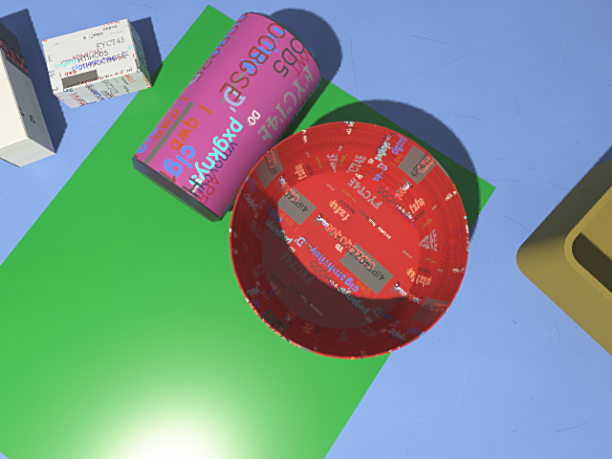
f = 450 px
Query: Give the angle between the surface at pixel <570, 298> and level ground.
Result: approx. 90 deg
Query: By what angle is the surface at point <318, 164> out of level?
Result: approx. 72 deg
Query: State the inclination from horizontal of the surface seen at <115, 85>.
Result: approx. 90 deg
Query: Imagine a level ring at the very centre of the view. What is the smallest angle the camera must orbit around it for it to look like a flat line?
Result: approx. 81 deg
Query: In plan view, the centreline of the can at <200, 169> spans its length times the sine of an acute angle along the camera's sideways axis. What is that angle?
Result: approx. 33 deg
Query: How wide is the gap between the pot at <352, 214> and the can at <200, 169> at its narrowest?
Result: approx. 0.9 cm
